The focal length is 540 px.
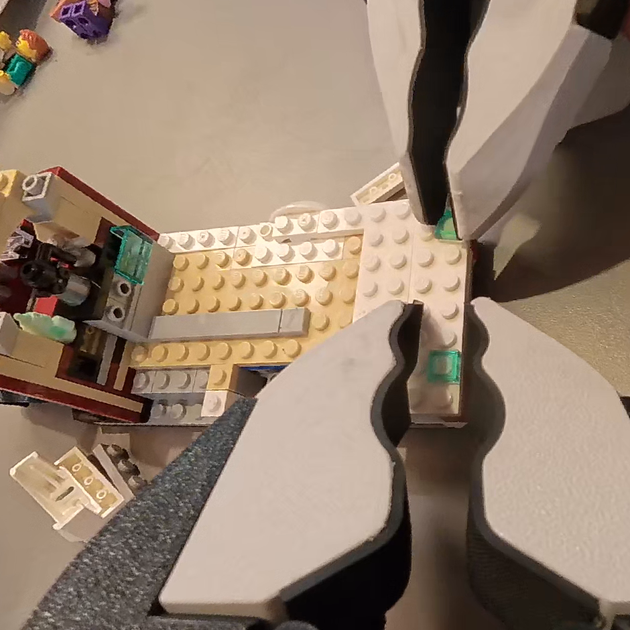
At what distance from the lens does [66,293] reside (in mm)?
175

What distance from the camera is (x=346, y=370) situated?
10.2cm

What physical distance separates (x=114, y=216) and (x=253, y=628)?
0.154 m

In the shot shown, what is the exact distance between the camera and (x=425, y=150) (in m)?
0.139

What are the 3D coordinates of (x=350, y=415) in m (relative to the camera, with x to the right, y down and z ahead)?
(0.007, 0.017, 0.091)

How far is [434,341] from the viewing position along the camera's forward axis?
0.138m

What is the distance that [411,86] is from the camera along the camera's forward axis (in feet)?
0.434

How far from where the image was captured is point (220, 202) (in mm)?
233

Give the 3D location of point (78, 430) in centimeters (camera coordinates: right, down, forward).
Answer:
(-8.2, 4.4, 22.2)

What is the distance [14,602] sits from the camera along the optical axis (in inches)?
8.08

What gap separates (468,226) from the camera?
5.34 inches

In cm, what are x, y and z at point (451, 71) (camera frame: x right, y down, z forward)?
(3.6, -6.0, 13.4)

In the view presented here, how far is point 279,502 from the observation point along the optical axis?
0.077 m
